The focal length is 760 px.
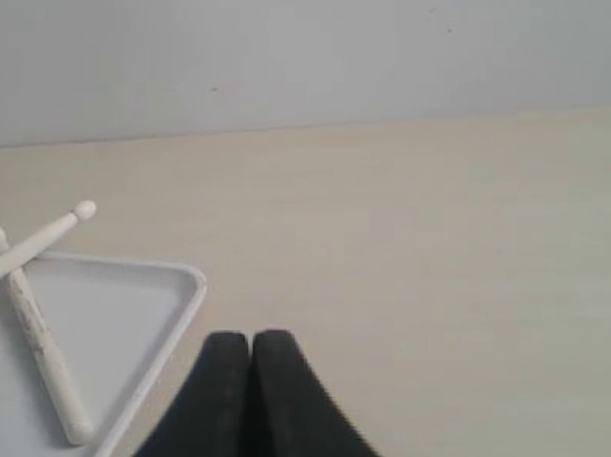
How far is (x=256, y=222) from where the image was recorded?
572 mm

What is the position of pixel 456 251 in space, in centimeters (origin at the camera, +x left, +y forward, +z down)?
(-10.0, 52.3, 1.5)

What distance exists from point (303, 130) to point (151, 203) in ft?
0.57

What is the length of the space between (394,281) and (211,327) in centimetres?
12.1

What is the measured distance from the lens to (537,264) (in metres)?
0.51

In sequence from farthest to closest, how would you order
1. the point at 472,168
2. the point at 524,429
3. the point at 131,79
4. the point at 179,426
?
the point at 131,79, the point at 472,168, the point at 524,429, the point at 179,426

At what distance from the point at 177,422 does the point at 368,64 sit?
2.004 feet

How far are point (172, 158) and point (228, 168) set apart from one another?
0.06 m

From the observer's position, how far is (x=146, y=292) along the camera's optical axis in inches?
19.80

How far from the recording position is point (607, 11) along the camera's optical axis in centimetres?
64.2

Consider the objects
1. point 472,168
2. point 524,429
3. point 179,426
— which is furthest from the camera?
point 472,168

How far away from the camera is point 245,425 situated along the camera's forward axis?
96 millimetres

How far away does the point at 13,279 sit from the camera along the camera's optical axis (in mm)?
497

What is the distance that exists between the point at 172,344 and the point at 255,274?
3.46 inches

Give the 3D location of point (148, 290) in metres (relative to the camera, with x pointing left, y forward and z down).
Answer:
(0.104, 0.505, 0.041)

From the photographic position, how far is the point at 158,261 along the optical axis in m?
0.52

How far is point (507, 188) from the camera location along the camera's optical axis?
0.59 m

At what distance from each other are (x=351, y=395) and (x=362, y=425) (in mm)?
21

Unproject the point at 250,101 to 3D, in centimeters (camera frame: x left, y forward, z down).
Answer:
(5.0, 69.6, -11.7)

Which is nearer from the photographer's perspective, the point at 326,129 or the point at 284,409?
the point at 284,409

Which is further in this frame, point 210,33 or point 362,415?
point 210,33

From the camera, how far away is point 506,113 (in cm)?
69.9

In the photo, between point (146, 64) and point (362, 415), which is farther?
point (146, 64)
